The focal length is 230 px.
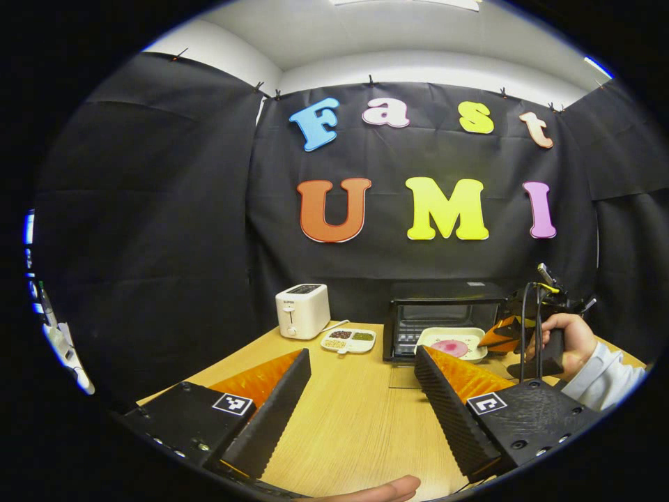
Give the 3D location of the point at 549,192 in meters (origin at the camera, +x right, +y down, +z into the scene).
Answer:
(0.918, -0.307, 0.595)

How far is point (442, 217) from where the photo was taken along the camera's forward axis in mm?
773

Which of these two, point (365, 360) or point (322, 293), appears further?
point (322, 293)

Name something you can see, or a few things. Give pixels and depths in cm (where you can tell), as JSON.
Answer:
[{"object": "white plate", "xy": [449, 341]}, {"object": "small divided dish", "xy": [348, 339], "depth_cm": 59.4}, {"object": "black electric oven", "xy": [444, 315], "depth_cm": 60.8}, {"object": "white toaster", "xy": [302, 310], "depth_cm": 61.1}]

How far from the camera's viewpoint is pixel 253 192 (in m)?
0.870

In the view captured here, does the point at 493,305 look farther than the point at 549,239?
No

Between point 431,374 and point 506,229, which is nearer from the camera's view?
point 431,374

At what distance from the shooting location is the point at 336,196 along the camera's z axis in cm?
87.7

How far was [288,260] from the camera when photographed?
35.23 inches

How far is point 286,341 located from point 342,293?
0.324 metres

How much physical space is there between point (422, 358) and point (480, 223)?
2.683ft

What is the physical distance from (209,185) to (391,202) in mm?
707

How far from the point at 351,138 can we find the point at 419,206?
0.452 metres

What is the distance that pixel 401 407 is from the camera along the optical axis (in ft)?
0.955

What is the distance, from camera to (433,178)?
792 mm

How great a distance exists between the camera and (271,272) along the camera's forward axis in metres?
0.940

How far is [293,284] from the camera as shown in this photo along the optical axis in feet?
2.936

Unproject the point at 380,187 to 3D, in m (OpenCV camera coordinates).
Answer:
(0.176, -0.290, 0.842)
